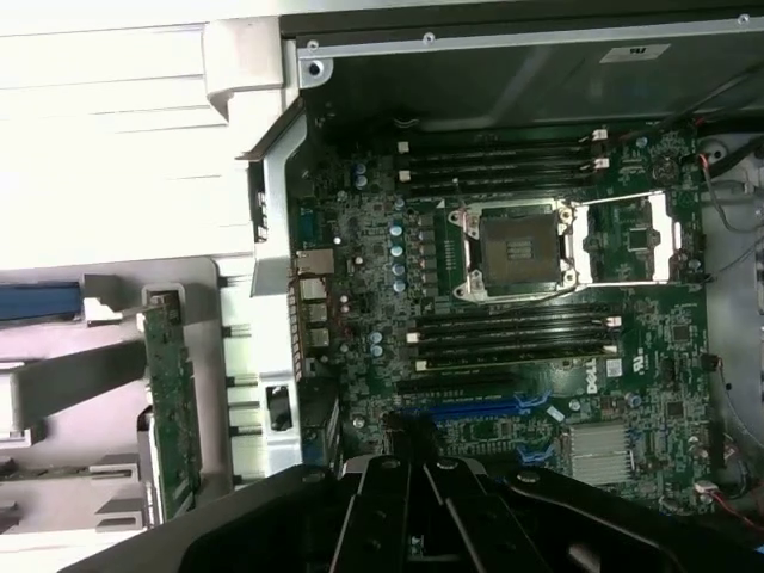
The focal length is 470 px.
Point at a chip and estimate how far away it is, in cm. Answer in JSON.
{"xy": [521, 247], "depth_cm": 35.2}
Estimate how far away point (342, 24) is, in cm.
20.0
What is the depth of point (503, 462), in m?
0.357
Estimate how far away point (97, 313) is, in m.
0.245
